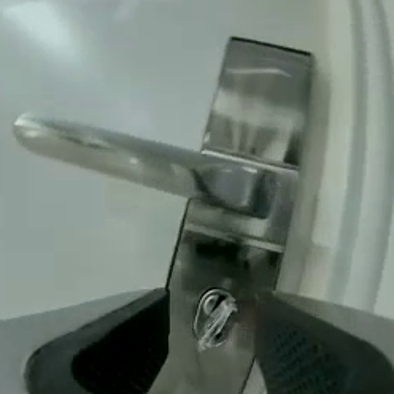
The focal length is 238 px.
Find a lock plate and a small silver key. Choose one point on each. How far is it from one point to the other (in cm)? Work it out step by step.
Lock plate: at (248, 126), depth ~ 16.2 cm
Small silver key: at (215, 313), depth ~ 13.3 cm
Offset in the image plane ~ 12.0 cm
Depth offset = 16.2 - 13.3 = 2.9 cm
Total distance = sqrt(offset in the image plane**2 + depth offset**2) = sqrt(12.0**2 + 2.9**2) = 12.3 cm
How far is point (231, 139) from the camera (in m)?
0.161
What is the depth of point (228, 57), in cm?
17.7
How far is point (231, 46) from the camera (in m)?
0.179
